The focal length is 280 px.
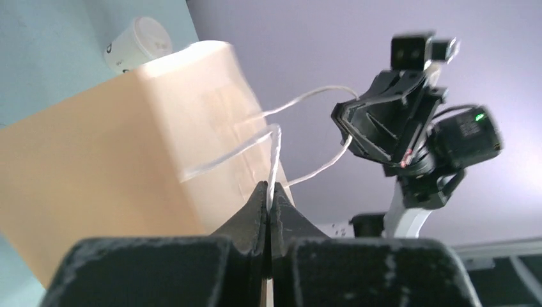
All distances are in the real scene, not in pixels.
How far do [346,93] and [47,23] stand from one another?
2.277 feet

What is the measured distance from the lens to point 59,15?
0.488 metres

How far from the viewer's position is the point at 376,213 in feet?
2.008

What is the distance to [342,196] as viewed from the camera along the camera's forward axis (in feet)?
2.840

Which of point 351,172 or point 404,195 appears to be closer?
point 404,195

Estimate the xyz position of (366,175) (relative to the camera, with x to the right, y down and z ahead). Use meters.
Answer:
(0.283, 0.063, 0.825)

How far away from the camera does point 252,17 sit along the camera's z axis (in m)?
0.869

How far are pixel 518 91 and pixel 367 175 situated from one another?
1.349 ft

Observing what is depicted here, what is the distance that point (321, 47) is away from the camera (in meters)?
0.809

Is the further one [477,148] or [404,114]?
[477,148]

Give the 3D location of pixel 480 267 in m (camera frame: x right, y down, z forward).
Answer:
(0.624, 0.336, 0.814)

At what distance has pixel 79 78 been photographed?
0.490 meters

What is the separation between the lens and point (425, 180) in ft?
1.191

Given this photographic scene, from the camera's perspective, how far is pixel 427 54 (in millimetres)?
302

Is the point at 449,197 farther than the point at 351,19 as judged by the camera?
No

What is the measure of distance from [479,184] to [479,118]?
539 mm

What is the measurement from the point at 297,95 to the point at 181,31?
393 millimetres
